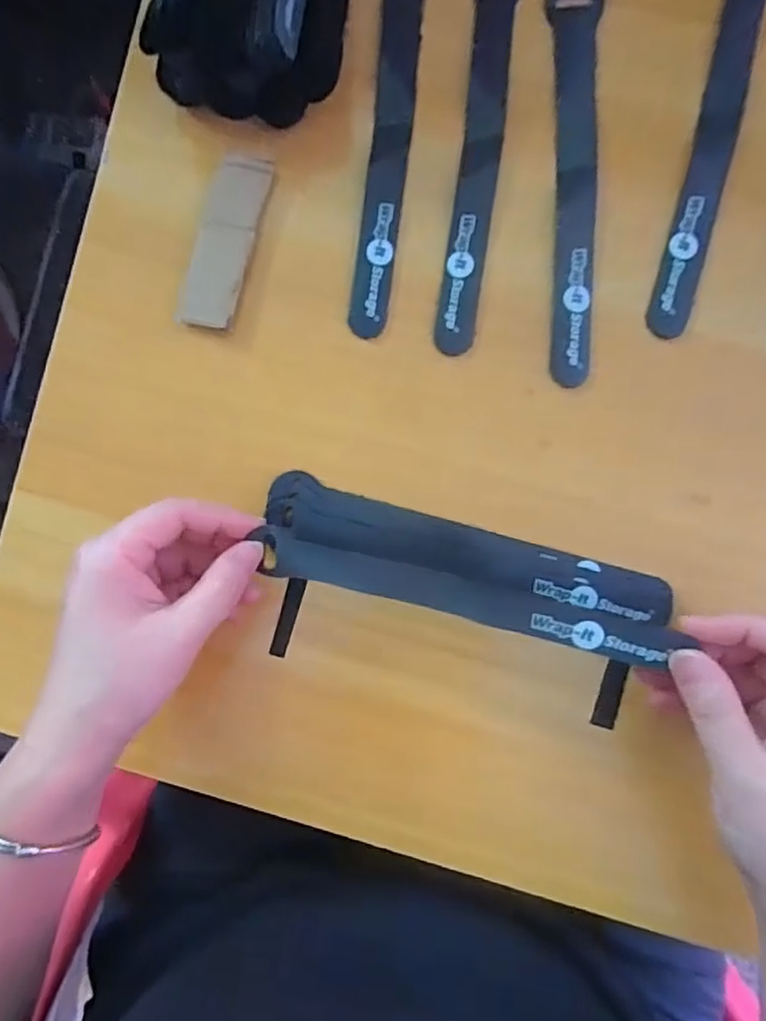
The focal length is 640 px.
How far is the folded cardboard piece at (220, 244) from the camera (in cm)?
32.5
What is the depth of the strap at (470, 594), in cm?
28.8
